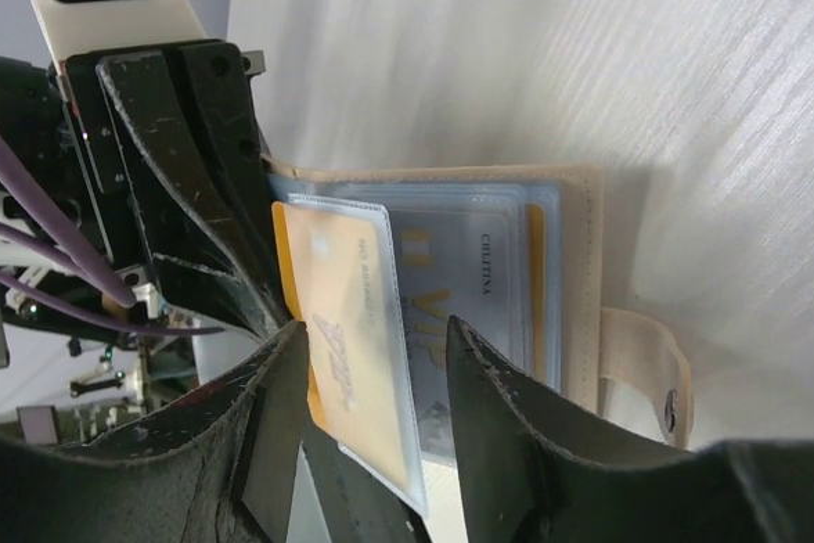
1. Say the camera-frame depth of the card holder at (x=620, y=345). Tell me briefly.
About 15.2 cm.
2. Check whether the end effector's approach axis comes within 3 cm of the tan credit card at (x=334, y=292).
yes
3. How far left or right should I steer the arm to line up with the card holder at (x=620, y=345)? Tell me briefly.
Roughly 6.8 cm to the right.
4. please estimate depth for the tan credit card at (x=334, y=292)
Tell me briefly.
Roughly 16.0 cm.
